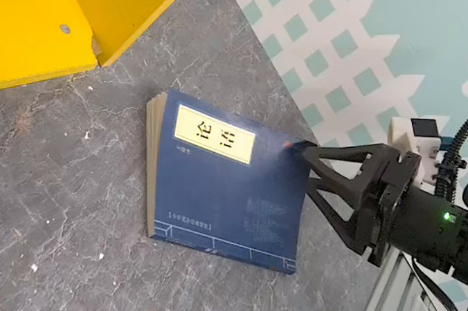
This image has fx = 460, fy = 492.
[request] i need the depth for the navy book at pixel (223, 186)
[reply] around 43.8 centimetres
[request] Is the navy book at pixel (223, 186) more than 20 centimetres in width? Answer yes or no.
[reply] no
